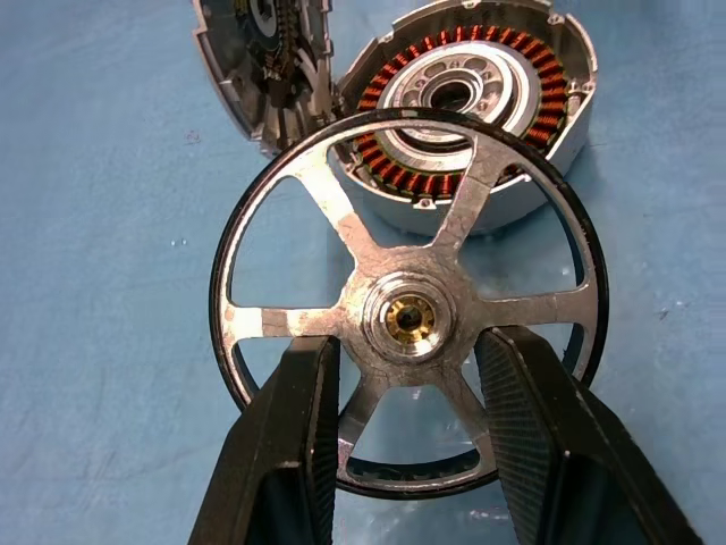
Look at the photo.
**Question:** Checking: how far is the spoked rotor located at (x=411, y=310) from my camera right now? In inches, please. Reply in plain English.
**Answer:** The spoked rotor located at (x=411, y=310) is at a depth of 3.8 inches.

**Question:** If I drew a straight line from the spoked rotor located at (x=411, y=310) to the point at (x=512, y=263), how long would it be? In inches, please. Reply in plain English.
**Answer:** The estimated distance from the point at (x=512, y=263) to the spoked rotor located at (x=411, y=310) is 3.0 inches.

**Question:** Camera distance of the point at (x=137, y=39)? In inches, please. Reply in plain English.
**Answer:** The point at (x=137, y=39) appears at a camera distance of 10.8 inches.

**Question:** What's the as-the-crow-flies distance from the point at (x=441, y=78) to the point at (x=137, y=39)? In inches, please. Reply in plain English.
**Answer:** The point at (x=441, y=78) and the point at (x=137, y=39) sit about 8.7 inches from each other.

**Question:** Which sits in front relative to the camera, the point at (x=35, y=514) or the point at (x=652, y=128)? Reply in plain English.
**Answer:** Of the point at (x=652, y=128) and the point at (x=35, y=514), the one nearer the lens is the point at (x=652, y=128).

